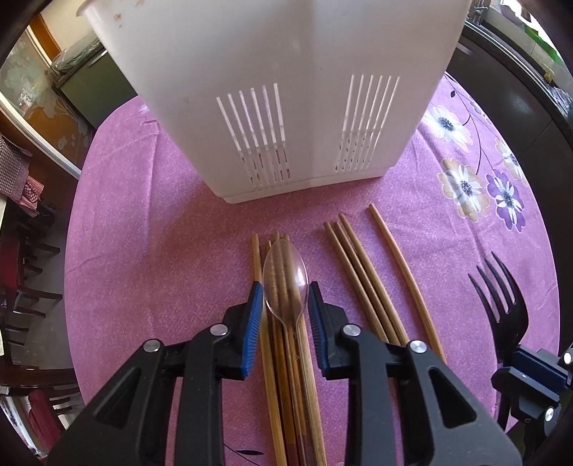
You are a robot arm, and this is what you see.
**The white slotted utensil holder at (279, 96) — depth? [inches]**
Looks like 3.0 in.

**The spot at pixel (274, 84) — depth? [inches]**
Looks like 2.7 in.

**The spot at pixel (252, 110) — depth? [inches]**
Looks like 3.2 in.

